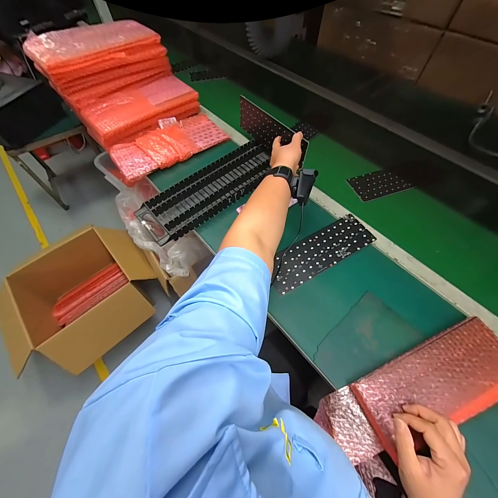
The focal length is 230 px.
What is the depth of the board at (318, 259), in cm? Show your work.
Opposite edges: (273, 283), (366, 229)
Physical size ≈ 25.2 cm
Apparent size = √((366 − 273)² + (283 − 229)²) = 108 px
Depth = focal length × physical size ÷ apparent size = 230 × 25.2 ÷ 108 = 53.7 cm
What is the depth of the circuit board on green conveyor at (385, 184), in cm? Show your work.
Opposite edges: (347, 179), (415, 185)
Physical size ≈ 19.9 cm
Apparent size = √((415 − 347)² + (185 − 179)²) = 68 px
Depth = focal length × physical size ÷ apparent size = 230 × 19.9 ÷ 68 = 67.3 cm
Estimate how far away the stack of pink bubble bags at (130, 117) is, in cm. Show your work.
Opposite edges: (88, 132), (192, 88)
Physical size ≈ 38.1 cm
Apparent size = √((192 − 88)² + (132 − 88)²) = 113 px
Depth = focal length × physical size ÷ apparent size = 230 × 38.1 ÷ 113 = 77.5 cm
